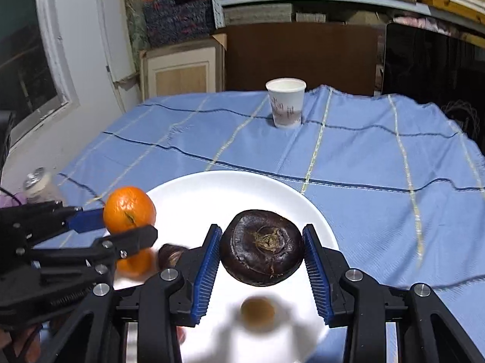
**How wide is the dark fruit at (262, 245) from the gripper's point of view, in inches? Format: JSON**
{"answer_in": 1.5}

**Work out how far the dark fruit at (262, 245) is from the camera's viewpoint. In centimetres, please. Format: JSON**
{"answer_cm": 10.6}

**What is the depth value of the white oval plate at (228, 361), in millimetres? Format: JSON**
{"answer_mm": 148}

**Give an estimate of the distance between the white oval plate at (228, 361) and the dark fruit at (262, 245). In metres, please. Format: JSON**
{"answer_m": 0.135}

